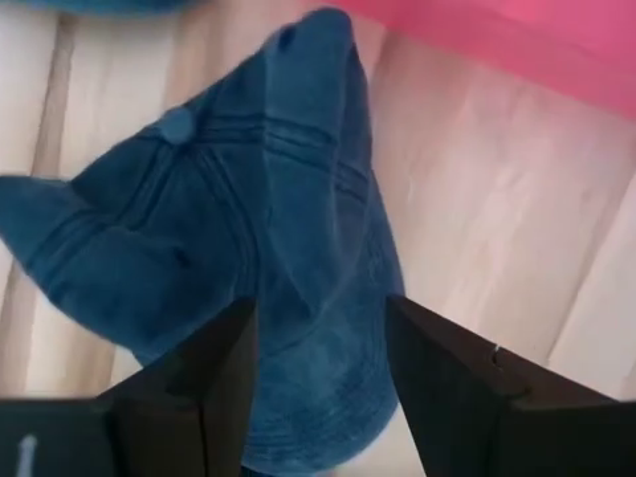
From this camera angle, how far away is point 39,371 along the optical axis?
0.815 ft

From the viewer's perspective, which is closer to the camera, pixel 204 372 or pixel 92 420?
pixel 92 420

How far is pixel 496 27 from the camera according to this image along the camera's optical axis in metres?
0.214

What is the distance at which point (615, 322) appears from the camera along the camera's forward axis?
25.9 centimetres

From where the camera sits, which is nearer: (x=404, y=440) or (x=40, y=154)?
(x=40, y=154)

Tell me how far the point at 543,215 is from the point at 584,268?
0.041 m

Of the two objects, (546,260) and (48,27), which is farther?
(546,260)

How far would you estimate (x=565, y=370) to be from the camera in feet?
0.866

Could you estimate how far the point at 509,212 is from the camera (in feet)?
0.777

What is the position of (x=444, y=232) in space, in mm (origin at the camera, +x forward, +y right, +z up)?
(235, 67, 3)

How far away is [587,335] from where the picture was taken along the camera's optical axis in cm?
25.9

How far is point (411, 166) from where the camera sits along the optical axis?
0.226 meters

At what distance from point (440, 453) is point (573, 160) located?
207 millimetres

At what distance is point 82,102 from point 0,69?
4.4 centimetres

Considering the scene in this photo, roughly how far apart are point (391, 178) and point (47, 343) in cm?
22.3

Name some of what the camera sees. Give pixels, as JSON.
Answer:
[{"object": "blue cap", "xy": [253, 227]}]

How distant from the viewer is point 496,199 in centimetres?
23.5

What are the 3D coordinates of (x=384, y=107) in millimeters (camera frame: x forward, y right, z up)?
(219, 33, 65)
